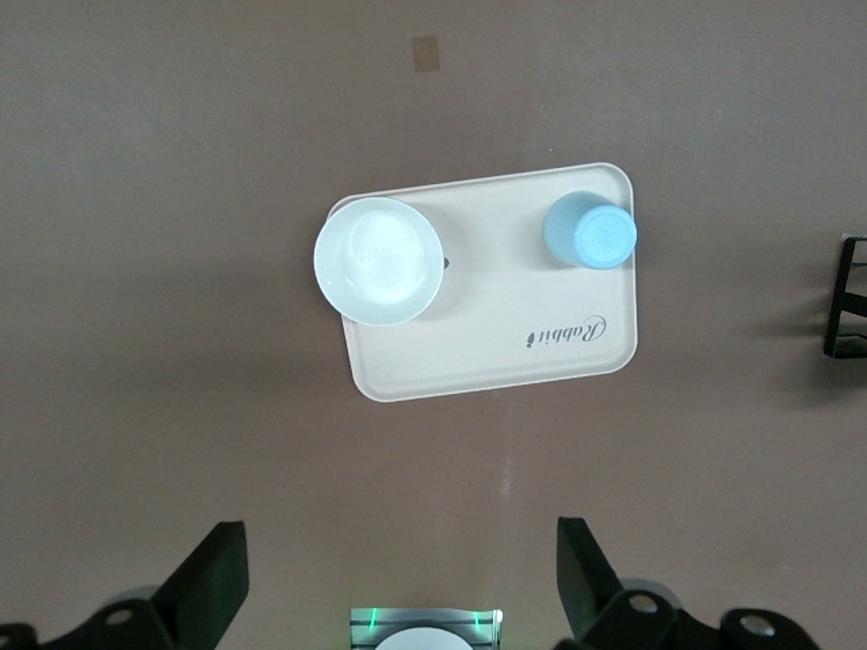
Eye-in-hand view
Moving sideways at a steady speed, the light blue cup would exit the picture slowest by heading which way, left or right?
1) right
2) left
2
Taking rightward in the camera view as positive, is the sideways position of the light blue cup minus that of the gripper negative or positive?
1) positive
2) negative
1
